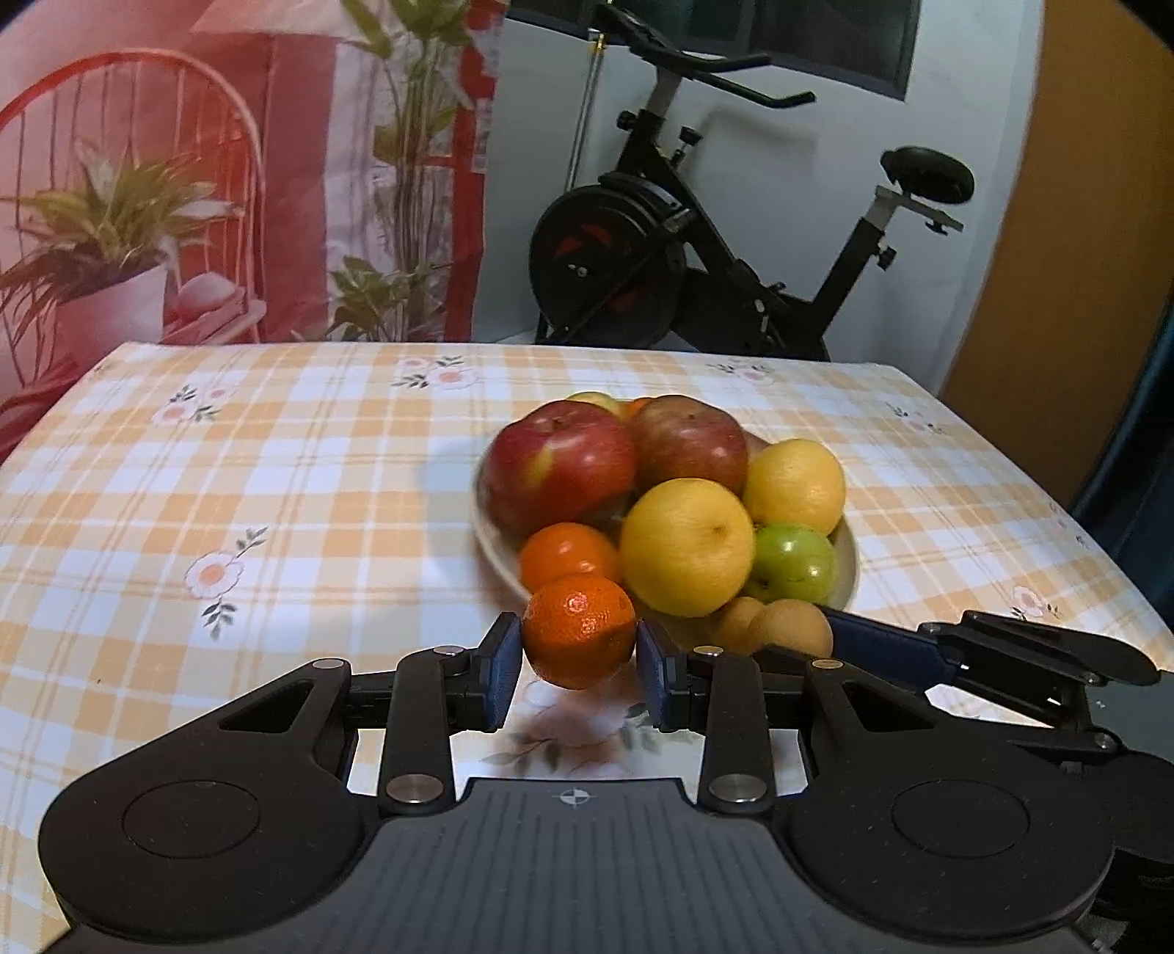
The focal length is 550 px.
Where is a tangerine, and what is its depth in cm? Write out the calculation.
Position in the image: (580, 621)
Edges: (554, 580), (603, 678)
Apparent size = √((603 − 554)² + (678 − 580)²) = 110 px
Actual size ≈ 3.0 cm
Depth = focal length × actual size / apparent size = 550 × 3.0 / 110 = 15.0 cm
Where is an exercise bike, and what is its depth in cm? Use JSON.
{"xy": [613, 279], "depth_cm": 132.0}
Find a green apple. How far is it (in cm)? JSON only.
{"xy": [792, 555], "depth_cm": 21.9}
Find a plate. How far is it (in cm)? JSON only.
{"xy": [499, 551], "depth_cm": 22.7}
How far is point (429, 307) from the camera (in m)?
0.910
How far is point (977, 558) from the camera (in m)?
0.303
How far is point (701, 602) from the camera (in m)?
0.200
